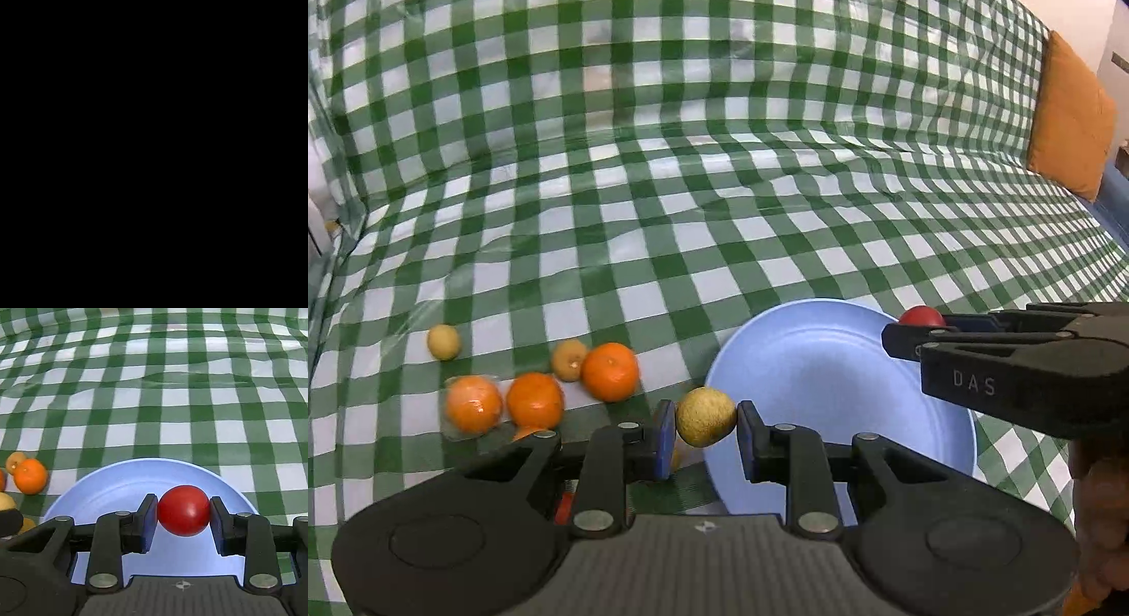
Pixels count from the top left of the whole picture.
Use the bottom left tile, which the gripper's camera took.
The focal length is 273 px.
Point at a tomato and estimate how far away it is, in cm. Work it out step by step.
Location: (185, 510)
Edges: (183, 485), (183, 536)
Size in pixels = 536 − 485 = 51 px
Real size ≈ 2.7 cm
Depth = focal length × real size / size in pixels = 273 × 2.7 / 51 = 14.5 cm
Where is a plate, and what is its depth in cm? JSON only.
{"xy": [114, 485], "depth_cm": 24.4}
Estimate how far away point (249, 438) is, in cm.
29.4
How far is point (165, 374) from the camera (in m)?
0.36
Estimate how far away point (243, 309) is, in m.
0.45
